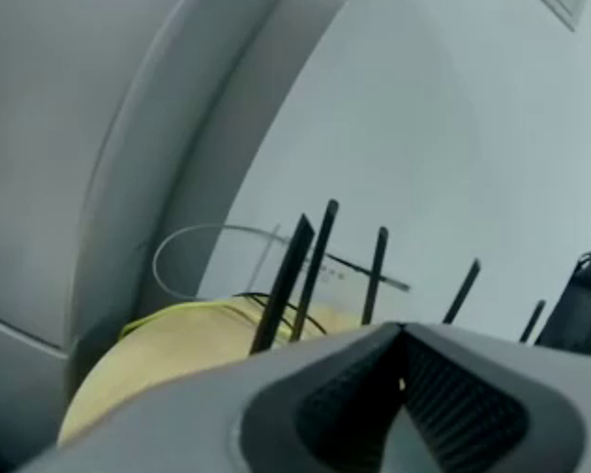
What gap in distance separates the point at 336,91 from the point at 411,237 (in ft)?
1.04

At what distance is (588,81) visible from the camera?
14.97 inches

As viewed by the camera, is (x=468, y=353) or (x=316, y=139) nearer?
(x=468, y=353)

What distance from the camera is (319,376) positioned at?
0.249 ft

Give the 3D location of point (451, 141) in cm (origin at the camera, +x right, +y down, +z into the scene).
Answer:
(29.2, -17.9, 46.3)

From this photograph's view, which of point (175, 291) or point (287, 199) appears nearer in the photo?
point (287, 199)

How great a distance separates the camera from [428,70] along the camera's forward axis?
1.388ft

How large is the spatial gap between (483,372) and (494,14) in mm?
669

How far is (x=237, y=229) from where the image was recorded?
538 mm

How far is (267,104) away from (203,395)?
648mm

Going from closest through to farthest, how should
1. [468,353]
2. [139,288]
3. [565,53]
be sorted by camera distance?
[468,353], [565,53], [139,288]

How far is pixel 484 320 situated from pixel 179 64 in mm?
760

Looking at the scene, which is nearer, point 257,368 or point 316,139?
point 257,368

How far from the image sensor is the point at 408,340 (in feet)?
0.32

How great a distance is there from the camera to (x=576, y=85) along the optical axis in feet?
1.27

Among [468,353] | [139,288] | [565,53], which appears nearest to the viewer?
[468,353]

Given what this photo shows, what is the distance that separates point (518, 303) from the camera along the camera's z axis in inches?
22.39

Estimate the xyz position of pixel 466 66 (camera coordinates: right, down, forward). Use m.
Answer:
(0.314, -0.328, 0.412)

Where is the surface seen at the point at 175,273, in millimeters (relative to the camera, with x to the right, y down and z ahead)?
(-304, 95, 743)

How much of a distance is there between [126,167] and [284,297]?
224 millimetres

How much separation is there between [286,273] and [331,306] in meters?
0.40

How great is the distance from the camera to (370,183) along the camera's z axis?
1.638 feet

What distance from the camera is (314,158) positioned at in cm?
49.2
